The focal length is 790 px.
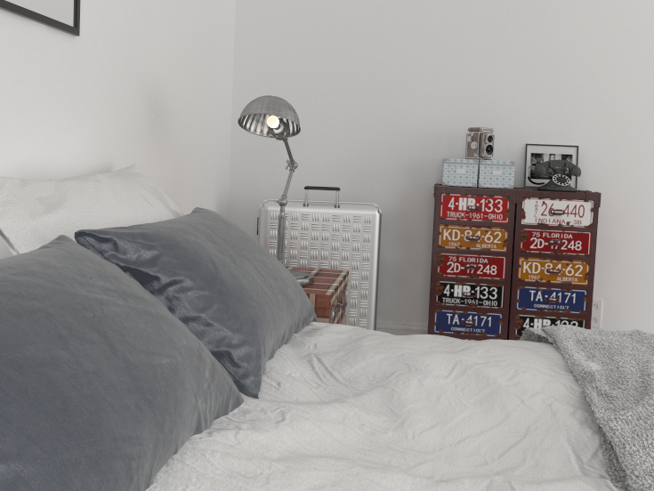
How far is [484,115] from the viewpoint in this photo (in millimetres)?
3947

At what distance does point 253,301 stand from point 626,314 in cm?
276

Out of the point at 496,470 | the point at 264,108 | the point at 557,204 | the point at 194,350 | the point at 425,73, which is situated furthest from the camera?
the point at 425,73

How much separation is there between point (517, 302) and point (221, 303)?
93.3 inches

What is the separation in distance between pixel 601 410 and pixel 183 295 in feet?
2.84

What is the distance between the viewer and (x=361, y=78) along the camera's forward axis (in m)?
4.00

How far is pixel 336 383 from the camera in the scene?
1789 millimetres

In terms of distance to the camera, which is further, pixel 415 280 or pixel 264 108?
pixel 415 280

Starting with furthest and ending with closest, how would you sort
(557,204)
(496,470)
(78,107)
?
1. (557,204)
2. (78,107)
3. (496,470)

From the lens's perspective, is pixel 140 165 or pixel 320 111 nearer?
pixel 140 165

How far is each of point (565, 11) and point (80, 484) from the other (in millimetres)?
3609

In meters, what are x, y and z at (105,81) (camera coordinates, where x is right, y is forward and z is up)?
(-0.70, 2.48, 0.52)

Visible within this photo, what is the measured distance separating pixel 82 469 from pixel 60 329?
9.0 inches

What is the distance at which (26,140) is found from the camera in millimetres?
2009

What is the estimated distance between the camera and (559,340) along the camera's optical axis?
83.9 inches

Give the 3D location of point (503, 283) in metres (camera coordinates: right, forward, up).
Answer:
(0.83, 3.74, -0.18)

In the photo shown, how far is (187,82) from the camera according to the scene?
332 centimetres

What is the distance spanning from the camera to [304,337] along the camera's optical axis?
2122mm

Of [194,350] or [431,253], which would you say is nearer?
[194,350]

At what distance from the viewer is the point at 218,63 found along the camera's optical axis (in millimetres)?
3789

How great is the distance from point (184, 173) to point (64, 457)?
8.51ft

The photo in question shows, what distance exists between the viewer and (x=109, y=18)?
2.47m

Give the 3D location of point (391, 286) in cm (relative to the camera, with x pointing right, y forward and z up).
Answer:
(33, 409, -21)
